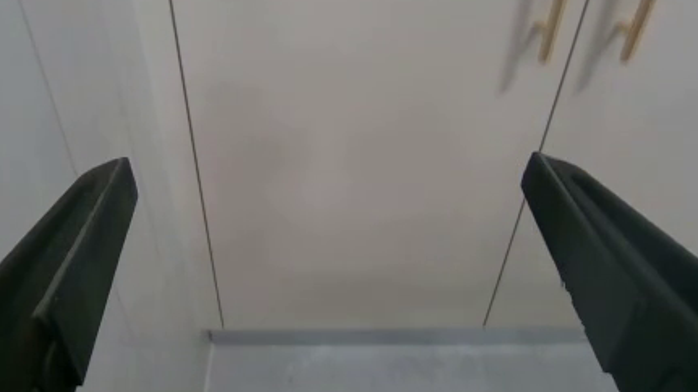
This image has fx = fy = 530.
Guess how far the surface at (x=514, y=115) is from the lens. Answer in cm. Roughly is fine. Use a full sentence.
=> The range from the camera to the surface at (x=514, y=115) is 56 cm.
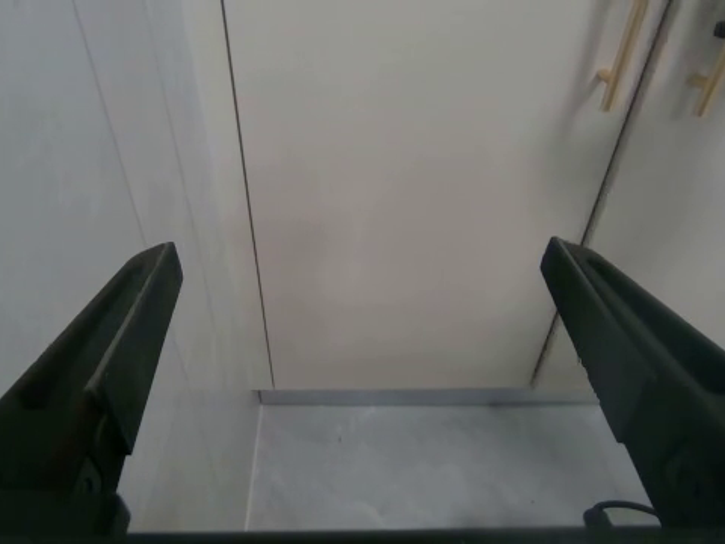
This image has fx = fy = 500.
Guess how far the surface at (x=334, y=407) is from the lens. Answer in cm. Roughly is fine. Use a full sentence.
=> The range from the camera to the surface at (x=334, y=407) is 84 cm.
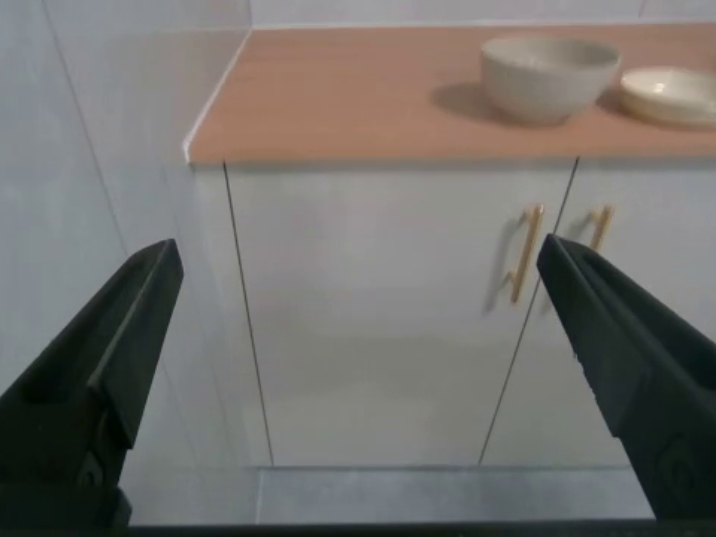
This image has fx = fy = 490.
Guess how far the surface at (x=558, y=410) is from the lens. Answer in cm. Roughly is fine. Use a full sentence.
=> The range from the camera to the surface at (x=558, y=410) is 81 cm.
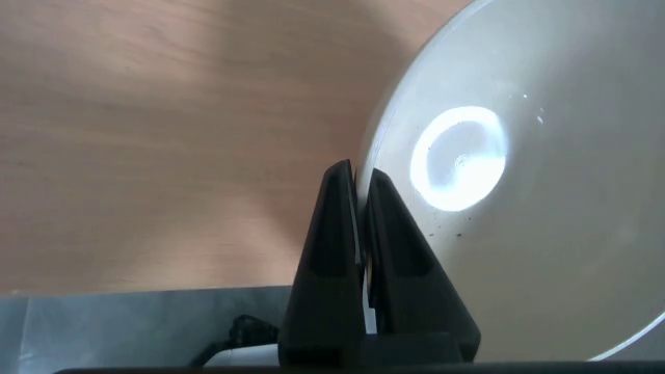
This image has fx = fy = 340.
Guess how far the surface at (x=610, y=48) is from the lens. Answer in cm. Roughly is fine. Use a full sentence.
=> The range from the camera to the surface at (x=610, y=48) is 14 cm.
